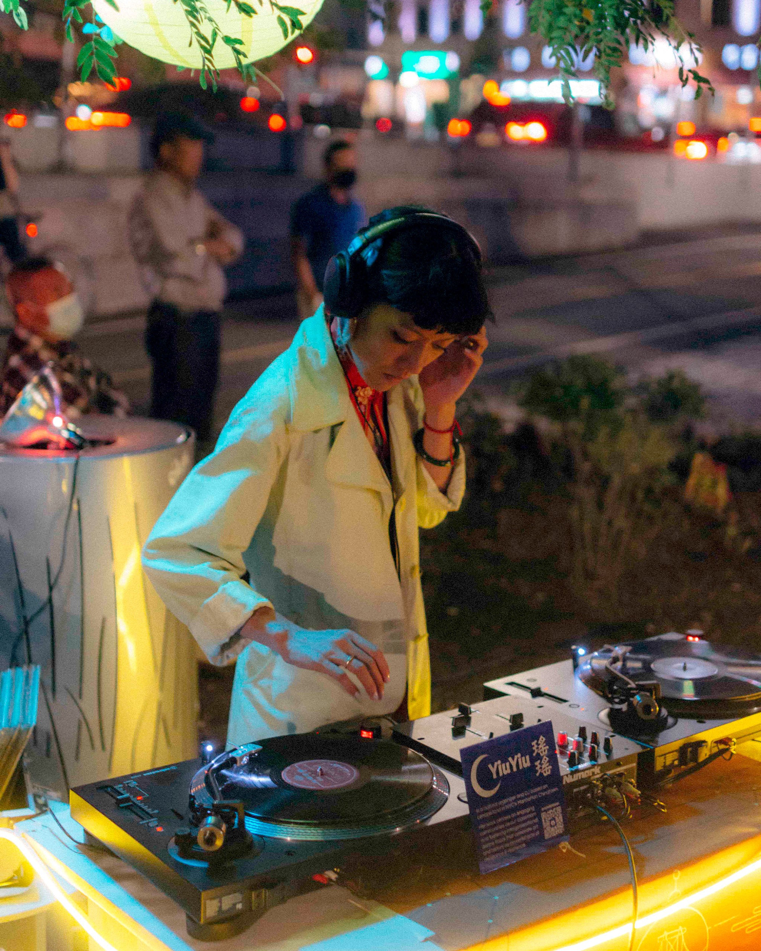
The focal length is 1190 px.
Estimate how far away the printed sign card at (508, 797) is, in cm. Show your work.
Edge pixels: (505, 734), (526, 857)
Actual span ≈ 16.1 cm
Apparent span = √((526 − 505)² + (857 − 734)²) = 125 px
Distance from the camera = focal length × actual span ÷ apparent span = 1190 × 16.1 ÷ 125 = 153.3 cm
